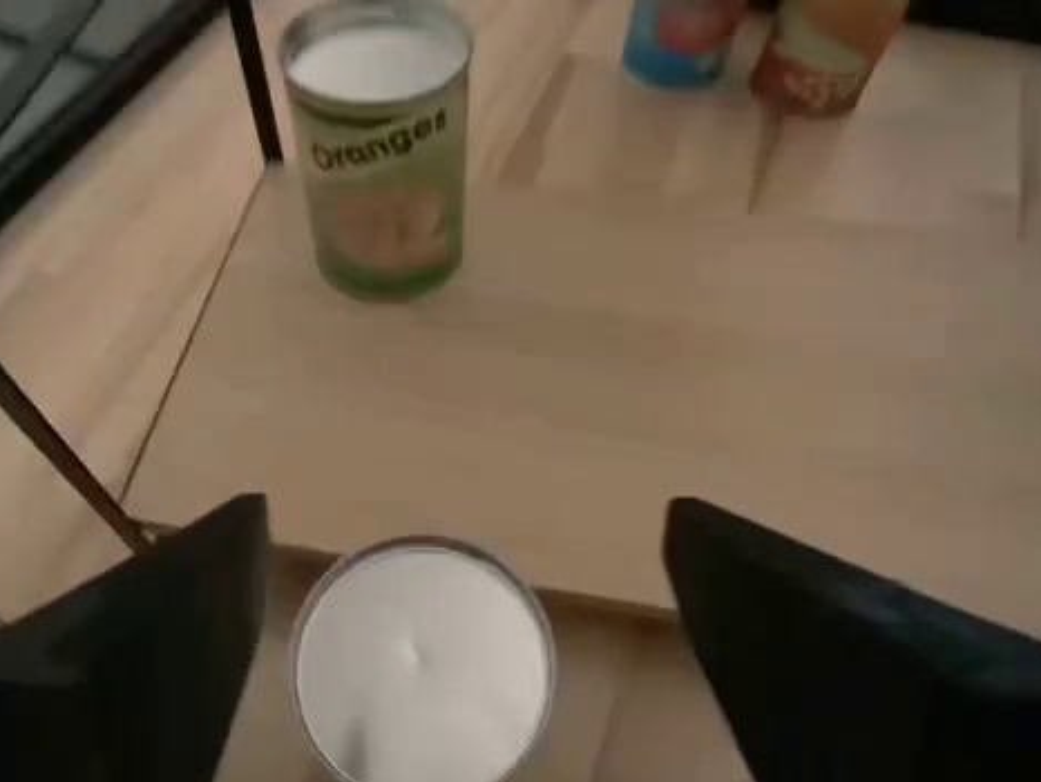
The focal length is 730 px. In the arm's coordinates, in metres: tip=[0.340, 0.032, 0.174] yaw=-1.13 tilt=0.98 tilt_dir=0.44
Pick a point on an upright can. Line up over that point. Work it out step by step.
Upright can: pixel (421, 662)
Going straight down, the gripper lands at: (457, 696)
Error right in the image ≈ -0.008 m
Error up in the image ≈ 0.008 m
Image right, in the arm's axes = (cos(yaw), sin(yaw)) = (cos(-1.13), sin(-1.13)) = (0.427, -0.904)
Image up, in the arm's axes = (-sin(yaw), cos(yaw)) = (0.904, 0.427)
Move = error right × image right + error up × image up = -0.008 × (0.427, -0.904) + 0.008 × (0.904, 0.427) = (0.004, 0.011) m
New position = tip + move = (0.340, 0.032) + (0.004, 0.011) = (0.344, 0.043) m
Distance to move = √(0.004² + 0.011²) = 0.012 m
Lined up to begin with (within 0.02 m)? 0.012 < 0.02, so yes
